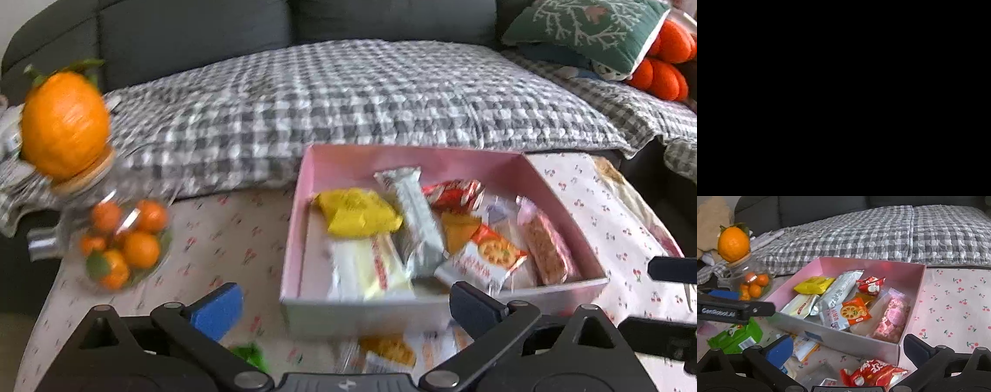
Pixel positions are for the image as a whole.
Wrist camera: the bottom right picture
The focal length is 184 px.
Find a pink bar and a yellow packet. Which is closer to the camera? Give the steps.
Pink bar: at (894, 316), depth ≈ 24.2 cm
Yellow packet: at (814, 285), depth ≈ 34.2 cm
Comparison: 24.2 < 34.2
Closer to the camera: pink bar
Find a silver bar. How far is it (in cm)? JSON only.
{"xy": [839, 291], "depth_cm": 33.1}
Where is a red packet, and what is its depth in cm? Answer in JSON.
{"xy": [873, 374], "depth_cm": 17.9}
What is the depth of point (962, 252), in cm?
33.1
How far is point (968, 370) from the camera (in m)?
0.060
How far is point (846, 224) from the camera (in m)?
0.626
